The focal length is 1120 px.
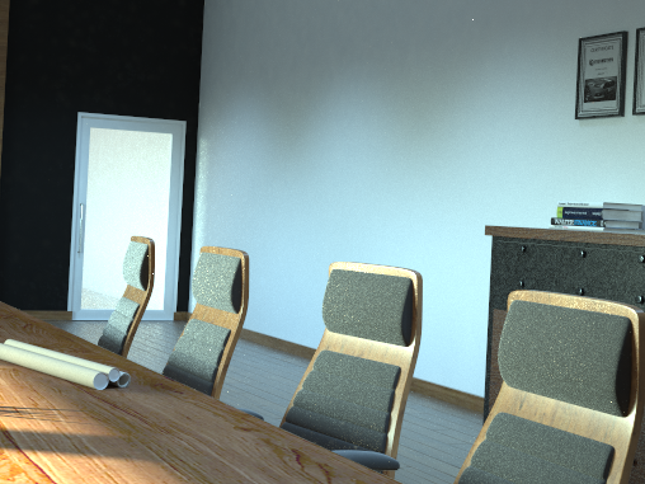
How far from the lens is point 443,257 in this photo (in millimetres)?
7962

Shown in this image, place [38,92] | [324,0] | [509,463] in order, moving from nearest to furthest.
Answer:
[509,463] < [324,0] < [38,92]

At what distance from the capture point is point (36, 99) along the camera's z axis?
1130 cm

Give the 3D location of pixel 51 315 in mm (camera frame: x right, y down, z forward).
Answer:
(-2783, 756, 11454)

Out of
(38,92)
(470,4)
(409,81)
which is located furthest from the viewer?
(38,92)

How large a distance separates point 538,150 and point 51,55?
239 inches

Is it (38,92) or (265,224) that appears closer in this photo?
(265,224)

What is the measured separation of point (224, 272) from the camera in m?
3.75

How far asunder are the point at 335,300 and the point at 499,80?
14.8 ft

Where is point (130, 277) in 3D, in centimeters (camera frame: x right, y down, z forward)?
(-79, 15, 458)

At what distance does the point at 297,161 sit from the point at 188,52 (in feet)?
8.96

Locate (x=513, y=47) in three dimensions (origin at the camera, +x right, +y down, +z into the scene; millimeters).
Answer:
(1238, -1263, 7333)

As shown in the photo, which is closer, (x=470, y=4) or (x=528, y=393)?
(x=528, y=393)

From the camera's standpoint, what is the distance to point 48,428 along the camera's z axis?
226cm

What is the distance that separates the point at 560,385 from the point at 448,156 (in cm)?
579

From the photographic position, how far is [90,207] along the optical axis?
1165cm

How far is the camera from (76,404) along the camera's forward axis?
254cm

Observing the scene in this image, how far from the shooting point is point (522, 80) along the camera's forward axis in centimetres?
725

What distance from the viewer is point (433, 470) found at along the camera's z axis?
5702mm

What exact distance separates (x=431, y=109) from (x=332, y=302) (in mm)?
5080

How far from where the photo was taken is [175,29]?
11971 millimetres

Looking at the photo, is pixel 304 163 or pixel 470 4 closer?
pixel 470 4

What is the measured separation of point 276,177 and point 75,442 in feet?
27.2
